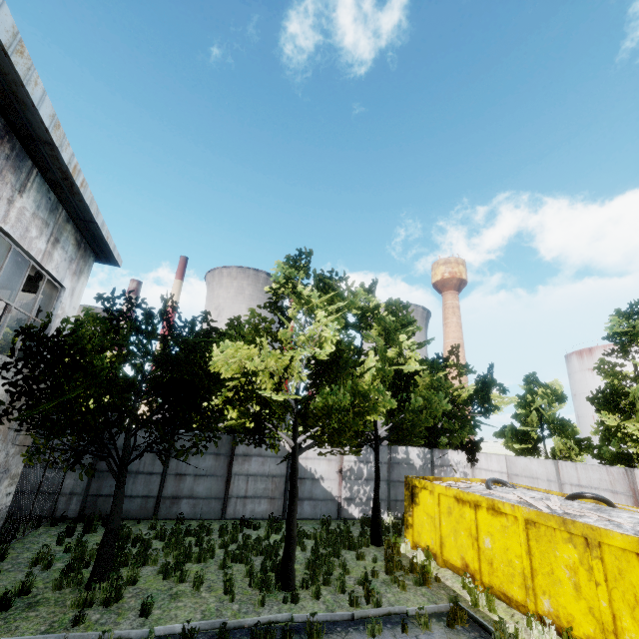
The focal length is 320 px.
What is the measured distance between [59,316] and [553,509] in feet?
53.1

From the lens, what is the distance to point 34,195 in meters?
8.18

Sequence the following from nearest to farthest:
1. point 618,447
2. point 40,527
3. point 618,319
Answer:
point 40,527 → point 618,319 → point 618,447

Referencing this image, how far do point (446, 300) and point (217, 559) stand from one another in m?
68.0

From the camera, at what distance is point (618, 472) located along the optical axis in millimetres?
12734

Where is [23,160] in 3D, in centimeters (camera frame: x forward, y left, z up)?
(757, 702, 378)

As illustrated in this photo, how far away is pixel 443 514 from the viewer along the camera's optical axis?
38.0 feet

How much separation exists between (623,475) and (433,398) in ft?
24.5

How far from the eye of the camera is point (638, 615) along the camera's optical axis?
6.27m

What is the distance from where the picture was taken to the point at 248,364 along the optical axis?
9.09 m

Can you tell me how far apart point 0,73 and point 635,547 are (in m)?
15.5

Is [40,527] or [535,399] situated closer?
[40,527]

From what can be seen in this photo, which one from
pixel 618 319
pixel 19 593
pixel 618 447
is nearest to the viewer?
pixel 19 593

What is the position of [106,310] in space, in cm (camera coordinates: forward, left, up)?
(862, 575, 26)

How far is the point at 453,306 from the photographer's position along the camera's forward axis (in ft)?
225

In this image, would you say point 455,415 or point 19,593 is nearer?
point 19,593

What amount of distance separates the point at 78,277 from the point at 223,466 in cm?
1031

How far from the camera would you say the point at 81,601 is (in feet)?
23.9

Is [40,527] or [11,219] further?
[40,527]

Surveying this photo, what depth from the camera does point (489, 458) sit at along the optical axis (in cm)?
1875

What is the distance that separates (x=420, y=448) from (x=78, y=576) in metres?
16.3

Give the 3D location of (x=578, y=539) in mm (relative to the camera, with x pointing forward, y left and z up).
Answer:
(7457, -6047, -5138)

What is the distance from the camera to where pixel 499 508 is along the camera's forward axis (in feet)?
31.0
